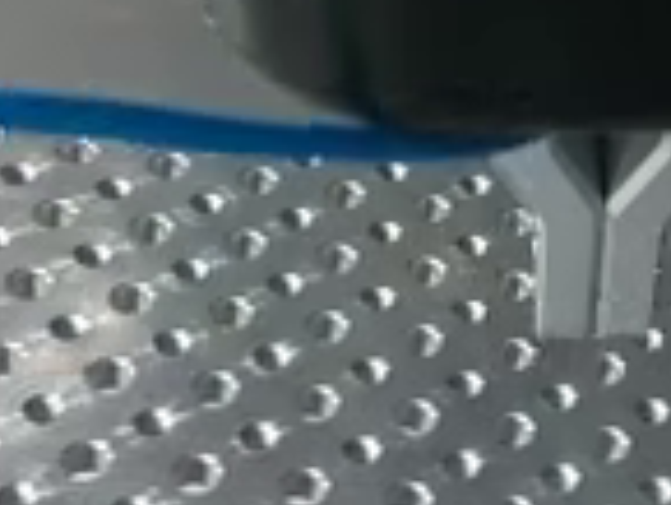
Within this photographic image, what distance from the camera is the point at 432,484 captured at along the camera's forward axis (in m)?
0.270

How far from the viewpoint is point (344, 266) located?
12.23 inches

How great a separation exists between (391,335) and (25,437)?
0.075m

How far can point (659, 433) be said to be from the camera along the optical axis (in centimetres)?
28.5

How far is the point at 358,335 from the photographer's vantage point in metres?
0.294

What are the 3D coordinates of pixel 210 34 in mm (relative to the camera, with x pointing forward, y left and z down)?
(355, 31, -54)

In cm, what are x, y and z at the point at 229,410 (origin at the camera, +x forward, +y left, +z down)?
(27.7, 2.0, 3.1)

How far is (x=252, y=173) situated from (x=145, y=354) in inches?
2.25

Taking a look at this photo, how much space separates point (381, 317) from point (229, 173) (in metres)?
0.052

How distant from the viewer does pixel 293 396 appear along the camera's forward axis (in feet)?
0.922

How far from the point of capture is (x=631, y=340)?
30.1 centimetres

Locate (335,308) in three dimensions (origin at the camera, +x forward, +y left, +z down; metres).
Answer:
(0.298, 0.000, 0.012)

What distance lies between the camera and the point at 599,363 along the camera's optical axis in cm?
29.8

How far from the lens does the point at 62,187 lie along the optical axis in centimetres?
31.3

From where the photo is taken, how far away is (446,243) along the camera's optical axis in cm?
31.5
